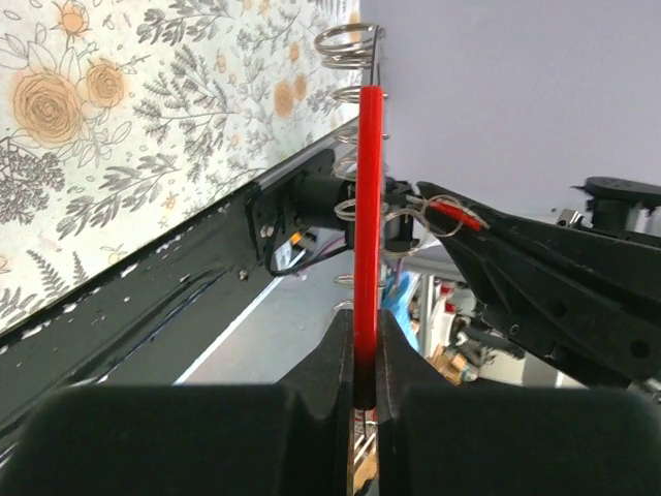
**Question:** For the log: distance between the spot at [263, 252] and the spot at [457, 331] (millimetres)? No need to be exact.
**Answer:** 1139 millimeters

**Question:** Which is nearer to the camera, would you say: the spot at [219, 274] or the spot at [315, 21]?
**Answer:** The spot at [219, 274], by the look of it.

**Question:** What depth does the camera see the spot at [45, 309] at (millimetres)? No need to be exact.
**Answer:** Depth: 289 millimeters.

